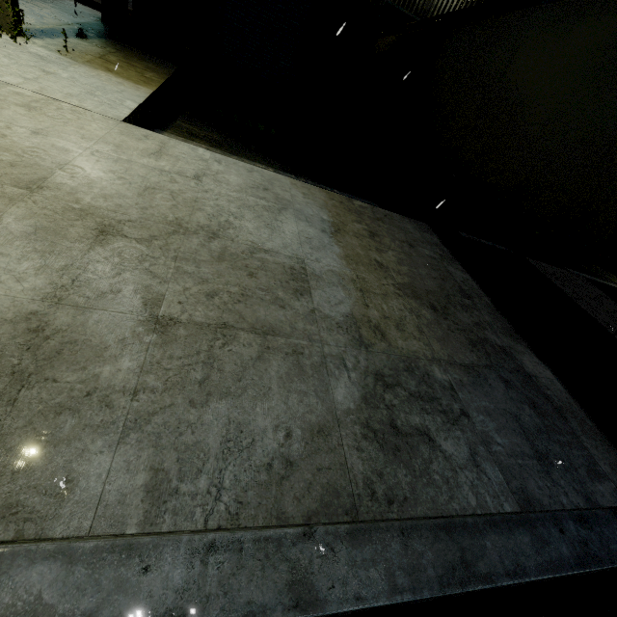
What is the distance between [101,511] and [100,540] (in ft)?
0.37

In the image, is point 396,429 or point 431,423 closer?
point 396,429

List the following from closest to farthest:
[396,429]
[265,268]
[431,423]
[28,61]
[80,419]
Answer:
[80,419] < [396,429] < [431,423] < [265,268] < [28,61]

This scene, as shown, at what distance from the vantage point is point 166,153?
4.19 m

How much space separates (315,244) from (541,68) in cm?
434

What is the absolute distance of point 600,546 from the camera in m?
2.07

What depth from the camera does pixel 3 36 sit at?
5.26m

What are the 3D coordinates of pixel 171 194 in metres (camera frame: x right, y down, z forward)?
(-1.54, -1.28, 3.45)

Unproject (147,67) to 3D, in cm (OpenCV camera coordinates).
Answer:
(-381, -571, 732)

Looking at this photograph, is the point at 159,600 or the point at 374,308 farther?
the point at 374,308

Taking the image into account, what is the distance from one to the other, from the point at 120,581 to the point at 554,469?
300 cm

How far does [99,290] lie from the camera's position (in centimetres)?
214

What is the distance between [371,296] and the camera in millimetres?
3402

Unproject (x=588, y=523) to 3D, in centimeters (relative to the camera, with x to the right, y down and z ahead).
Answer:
(197, 151, 217)

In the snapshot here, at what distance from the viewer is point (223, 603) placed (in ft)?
4.02

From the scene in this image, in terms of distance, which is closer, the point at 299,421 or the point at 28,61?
the point at 299,421

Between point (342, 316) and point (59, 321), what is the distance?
2.13 meters

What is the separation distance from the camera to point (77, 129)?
3770 millimetres

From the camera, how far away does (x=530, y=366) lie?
3.54m

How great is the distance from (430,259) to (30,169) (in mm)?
4951

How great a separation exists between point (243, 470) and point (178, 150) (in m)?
4.44

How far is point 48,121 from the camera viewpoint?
365 centimetres

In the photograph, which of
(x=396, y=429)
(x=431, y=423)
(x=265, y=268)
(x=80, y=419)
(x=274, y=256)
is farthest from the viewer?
(x=274, y=256)
